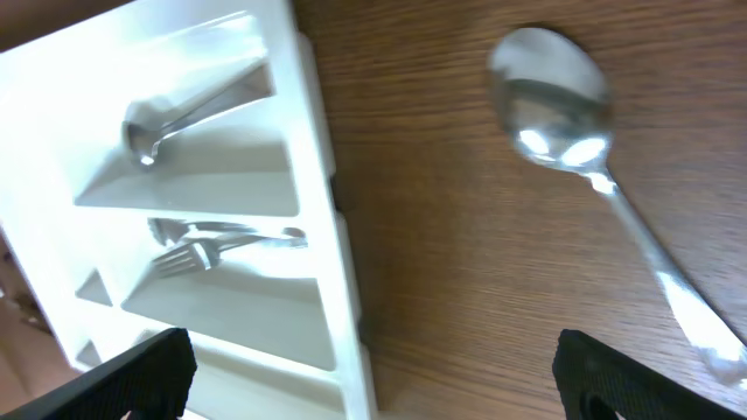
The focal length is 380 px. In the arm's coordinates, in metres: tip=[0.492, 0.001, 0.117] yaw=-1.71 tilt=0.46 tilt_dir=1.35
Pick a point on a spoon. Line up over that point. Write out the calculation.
Spoon: pixel (549, 83)
Spot straight below the gripper: (476, 194)
Error right in the picture ~ 0.026 m
Error up in the picture ~ 0.057 m
Picture right, in the arm's axes = (cos(yaw), sin(yaw)) = (cos(-1.71), sin(-1.71)) = (-0.139, -0.990)
Picture up, in the arm's axes = (-sin(yaw), cos(yaw)) = (0.990, -0.139)
Move = error right * picture right + error up * picture up = 0.026 * (-0.139, -0.990) + 0.057 * (0.990, -0.139) = (0.053, -0.034) m
Goal = tip + move = (0.492, 0.001) + (0.053, -0.034) = (0.545, -0.033) m
Length of the move = sqrt(0.053**2 + (-0.034)**2) = 0.063 m
Lined up to begin with (within 0.02 m)? 0.063 >= 0.02, so no
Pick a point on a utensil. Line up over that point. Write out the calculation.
Utensil: pixel (245, 89)
Spot straight below the gripper: (476, 194)
Error right in the picture ~ -0.146 m
Error up in the picture ~ 0.047 m
Picture right, in the arm's axes = (cos(yaw), sin(yaw)) = (cos(-1.71), sin(-1.71)) = (-0.139, -0.990)
Picture up, in the arm's axes = (-sin(yaw), cos(yaw)) = (0.990, -0.139)
Move = error right * picture right + error up * picture up = -0.146 * (-0.139, -0.990) + 0.047 * (0.990, -0.139) = (0.067, 0.138) m
Goal = tip + move = (0.492, 0.001) + (0.067, 0.138) = (0.559, 0.139) m
Length of the move = sqrt(0.067**2 + 0.138**2) = 0.153 m
Lined up to begin with (within 0.02 m)? 0.153 >= 0.02, so no
